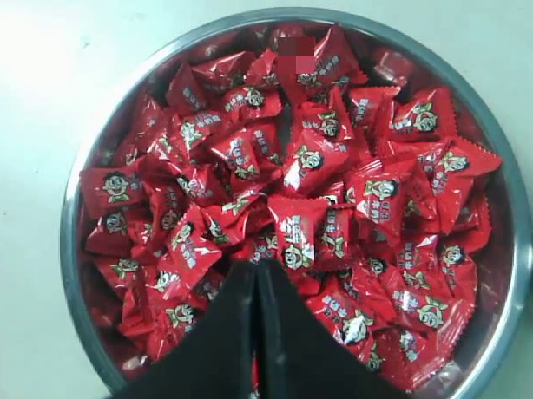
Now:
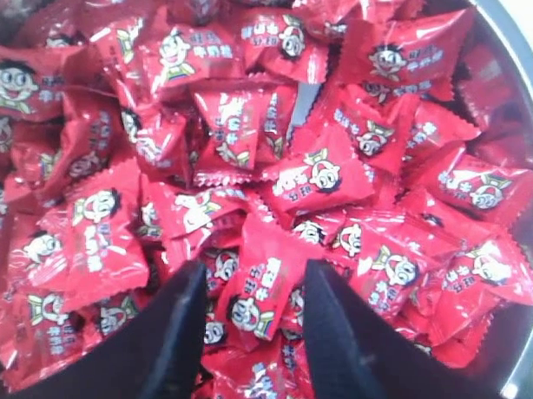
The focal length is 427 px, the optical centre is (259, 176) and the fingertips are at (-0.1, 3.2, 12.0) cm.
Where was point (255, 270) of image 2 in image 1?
[286, 226]
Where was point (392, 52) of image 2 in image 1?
[306, 71]
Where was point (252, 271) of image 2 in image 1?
[284, 228]
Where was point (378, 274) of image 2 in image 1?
[370, 197]
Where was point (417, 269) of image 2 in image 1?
[394, 182]
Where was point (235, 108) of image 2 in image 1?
[234, 144]
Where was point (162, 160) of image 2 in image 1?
[206, 190]
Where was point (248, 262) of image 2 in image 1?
[280, 225]
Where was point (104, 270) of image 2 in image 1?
[197, 263]
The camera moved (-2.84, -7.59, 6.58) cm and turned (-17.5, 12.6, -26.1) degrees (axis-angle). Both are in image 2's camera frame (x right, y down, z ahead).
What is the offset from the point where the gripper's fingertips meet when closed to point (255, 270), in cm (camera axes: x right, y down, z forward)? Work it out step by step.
Same point in image 1: (286, 226)
Lens distortion: small
Corrected for the turn = (286, 226) rotated by (17.5, -12.6, 26.1) degrees = (198, 84)
Shift in y = 84 - 270 = -186 px
Pixels from centre = 84 - 176 = -92 px
Depth = (focal length * move down - pixels from centre * move ahead) / shift = (427 * (-7.59) - (-92) * 6.58) / (-186) = (-3240.93 - (-605.36)) / (-186) = -2635.57 / (-186) = 14.2 cm
Right of the camera = (x - centre x) * depth / focal length = (255 - 259) * 14.2 / 427 = -0.1 cm
Down from the camera = (y - centre y) * depth / focal length = (270 - 176) * 14.2 / 427 = 3.1 cm
Offset = (right, down, depth) - fingertips = (-0.1, 3.1, 14.2) - (-0.1, 3.2, 12.0) = (0.0, -0.1, 2.2) cm
Would the fingertips close on that exact spot? no
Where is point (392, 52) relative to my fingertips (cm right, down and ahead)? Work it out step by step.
Same point in image 1: (306, 71)
Lens distortion: small
Corrected for the turn = (306, 71) rotated by (17.5, -12.6, 26.1) degrees = (292, -62)
Shift in y = -62 - 52 = -114 px
Pixels from centre = -62 - 176 = -238 px
Depth = (focal length * move down - pixels from centre * move ahead) / shift = (427 * (-7.59) - (-238) * 6.58) / (-114) = (-3240.93 - (-1566.04)) / (-114) = -1674.89 / (-114) = 14.7 cm
Right of the camera = (x - centre x) * depth / focal length = (392 - 259) * 14.7 / 427 = 4.6 cm
Down from the camera = (y - centre y) * depth / focal length = (52 - 176) * 14.7 / 427 = -4.3 cm
Offset = (right, down, depth) - fingertips = (4.6, -4.3, 14.7) - (-0.1, 3.2, 12.0) = (4.7, -7.5, 2.7) cm
Would the fingertips close on that exact spot? no
